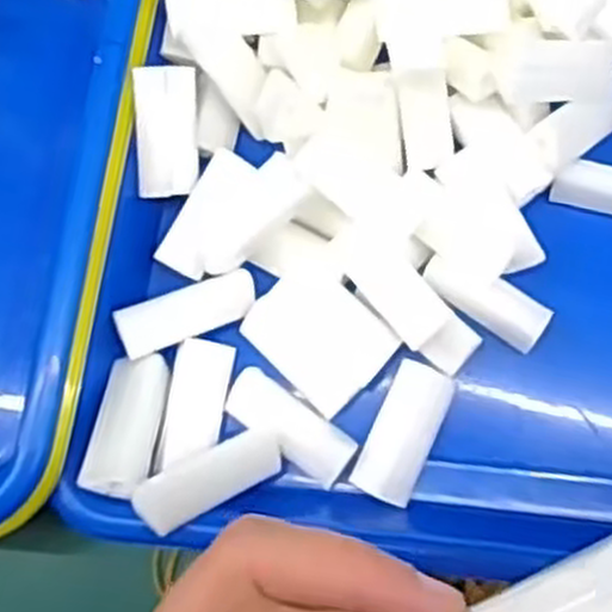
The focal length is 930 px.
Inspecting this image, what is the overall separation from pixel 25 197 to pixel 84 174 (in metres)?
0.043

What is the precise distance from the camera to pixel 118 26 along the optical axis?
0.325 metres

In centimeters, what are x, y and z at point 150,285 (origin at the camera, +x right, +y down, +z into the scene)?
(-5.4, -0.8, 34.2)

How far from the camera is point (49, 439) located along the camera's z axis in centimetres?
30.6

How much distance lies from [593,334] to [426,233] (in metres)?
0.073

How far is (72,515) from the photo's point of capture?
0.311 m

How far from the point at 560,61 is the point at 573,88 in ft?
0.036

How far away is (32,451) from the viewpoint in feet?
0.995

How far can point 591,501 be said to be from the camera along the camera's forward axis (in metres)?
0.314

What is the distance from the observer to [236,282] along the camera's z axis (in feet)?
1.080

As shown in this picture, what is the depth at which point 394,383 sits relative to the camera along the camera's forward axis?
1.058 ft

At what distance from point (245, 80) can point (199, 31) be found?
0.90 inches

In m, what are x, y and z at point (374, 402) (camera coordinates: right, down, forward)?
(0.024, 0.033, 0.324)

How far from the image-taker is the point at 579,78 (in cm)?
31.2

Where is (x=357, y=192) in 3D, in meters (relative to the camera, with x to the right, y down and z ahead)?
(0.017, -0.038, 0.308)

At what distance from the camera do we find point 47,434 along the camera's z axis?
1.002ft
